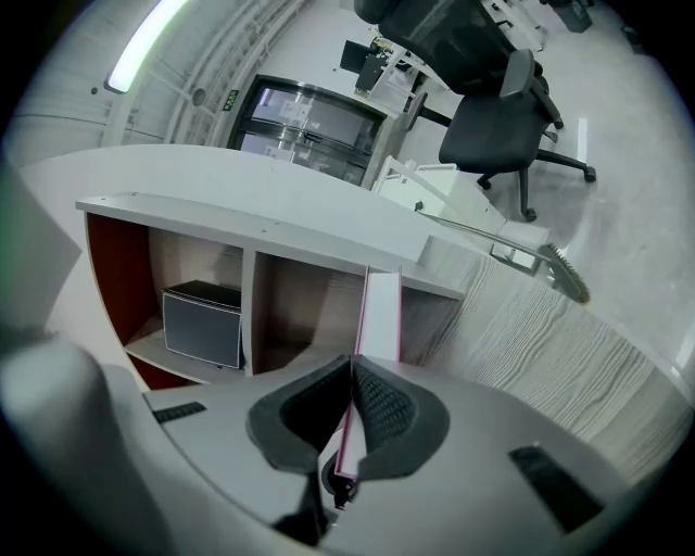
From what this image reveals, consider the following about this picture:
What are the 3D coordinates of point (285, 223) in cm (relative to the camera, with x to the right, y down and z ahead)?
(-9.9, -7.8, 23.2)

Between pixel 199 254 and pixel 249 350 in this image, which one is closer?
pixel 249 350

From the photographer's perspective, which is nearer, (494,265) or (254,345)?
(494,265)

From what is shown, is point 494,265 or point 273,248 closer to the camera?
point 273,248

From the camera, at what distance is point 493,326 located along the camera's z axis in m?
0.157

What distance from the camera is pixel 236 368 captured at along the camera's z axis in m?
0.179

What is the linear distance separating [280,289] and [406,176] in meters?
0.396

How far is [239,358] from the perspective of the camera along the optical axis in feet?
0.593

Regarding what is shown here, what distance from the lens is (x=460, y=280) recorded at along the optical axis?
0.217 metres

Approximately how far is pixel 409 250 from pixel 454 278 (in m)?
0.104

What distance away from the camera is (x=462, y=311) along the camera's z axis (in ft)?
0.675

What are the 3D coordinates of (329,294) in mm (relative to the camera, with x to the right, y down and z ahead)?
(-42, 40, 322)

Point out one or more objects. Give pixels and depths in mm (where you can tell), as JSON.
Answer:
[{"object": "black office chair", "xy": [494, 118]}, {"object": "grey box", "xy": [200, 320], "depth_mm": 162}]

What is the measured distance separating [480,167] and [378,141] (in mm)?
2402

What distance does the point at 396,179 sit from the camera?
81.8 cm

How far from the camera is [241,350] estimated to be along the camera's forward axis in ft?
0.602

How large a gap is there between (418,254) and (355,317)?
0.619ft

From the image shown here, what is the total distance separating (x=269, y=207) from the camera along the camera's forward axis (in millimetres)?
229
